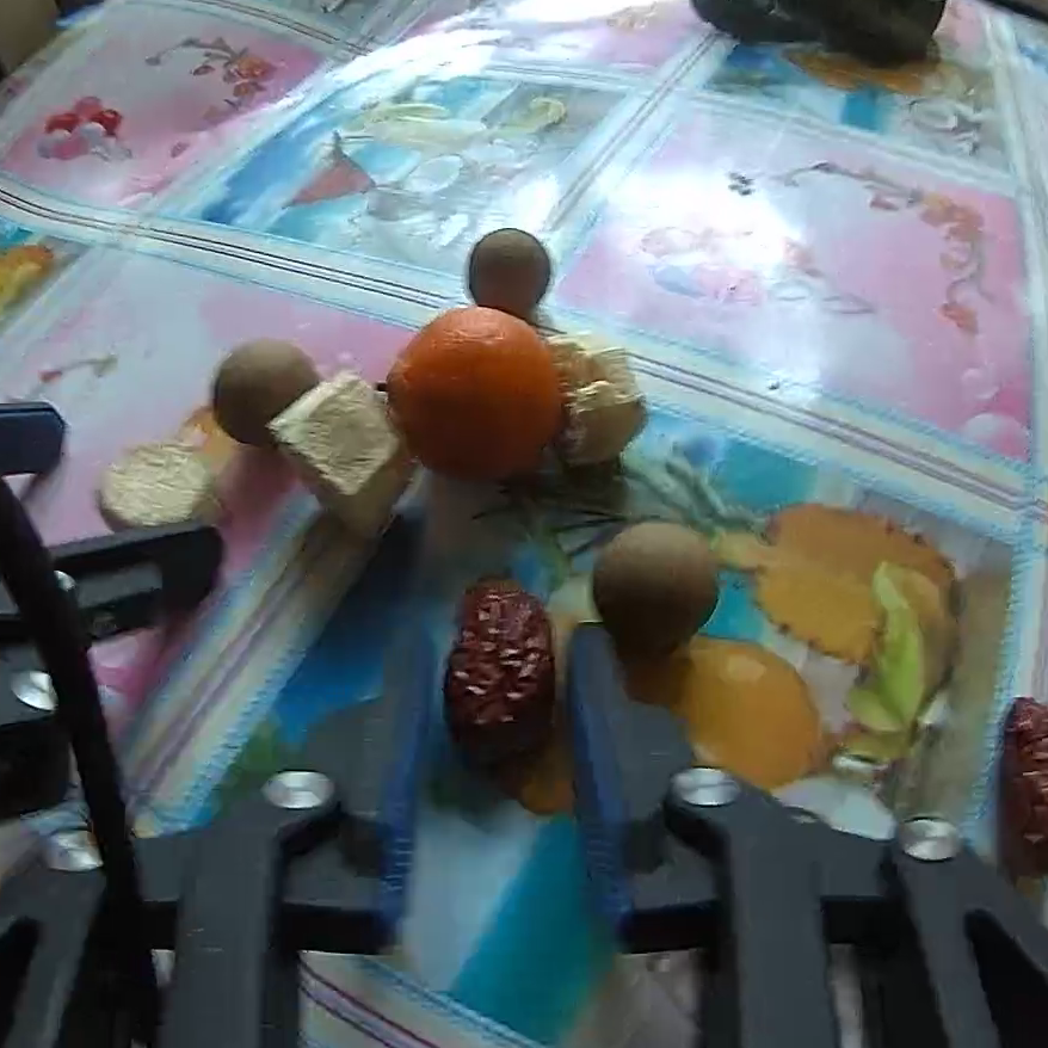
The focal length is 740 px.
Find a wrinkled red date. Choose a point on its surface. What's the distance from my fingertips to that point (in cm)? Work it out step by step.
Where the fingertips would meet: at (490, 666), depth ≈ 12.9 cm
Wrinkled red date: at (498, 667), depth ≈ 11.6 cm
Ahead = object depth − fingertip depth = 11.6 − 12.9 = -1.3 cm
Right of the fingertips ≈ 0.1 cm
Down from the fingertips ≈ -0.3 cm
Distance = √(ahead² + right² + down²) = √((-1.3)² + 0.1² + (-0.3)²) = 1.3 cm
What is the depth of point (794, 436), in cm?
15.2
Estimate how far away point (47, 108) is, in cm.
29.4
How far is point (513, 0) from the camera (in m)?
0.323
